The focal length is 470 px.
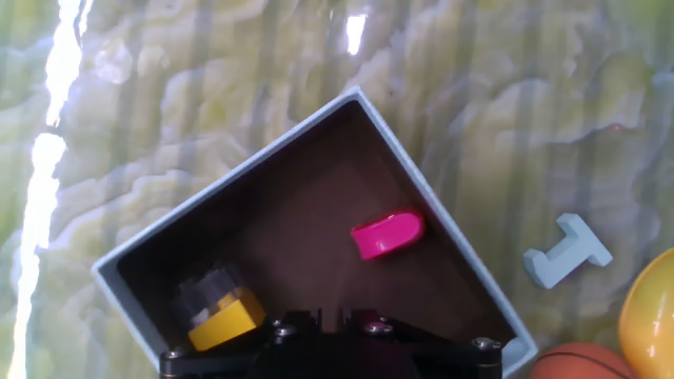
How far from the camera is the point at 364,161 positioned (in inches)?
10.77

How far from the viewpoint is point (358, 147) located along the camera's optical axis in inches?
10.74

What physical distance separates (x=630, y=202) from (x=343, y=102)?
183mm

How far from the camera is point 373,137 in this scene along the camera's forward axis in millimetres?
257

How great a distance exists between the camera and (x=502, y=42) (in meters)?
0.269

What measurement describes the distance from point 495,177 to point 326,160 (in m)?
0.099

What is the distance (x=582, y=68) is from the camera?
0.889ft

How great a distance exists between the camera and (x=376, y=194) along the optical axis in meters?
0.276

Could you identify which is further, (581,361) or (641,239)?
(641,239)

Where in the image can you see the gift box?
[317,220]

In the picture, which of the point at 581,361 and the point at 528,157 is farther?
the point at 528,157

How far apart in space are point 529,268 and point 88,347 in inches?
10.56

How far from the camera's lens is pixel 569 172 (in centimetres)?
27.8

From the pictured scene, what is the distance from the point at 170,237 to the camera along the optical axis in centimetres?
27.3

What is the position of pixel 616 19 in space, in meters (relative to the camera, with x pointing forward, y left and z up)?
(0.268, -0.155, 0.093)

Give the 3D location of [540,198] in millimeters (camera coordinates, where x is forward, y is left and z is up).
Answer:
(280, -118, -8)

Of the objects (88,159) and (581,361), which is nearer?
(581,361)

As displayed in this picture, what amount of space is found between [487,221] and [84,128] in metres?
0.239
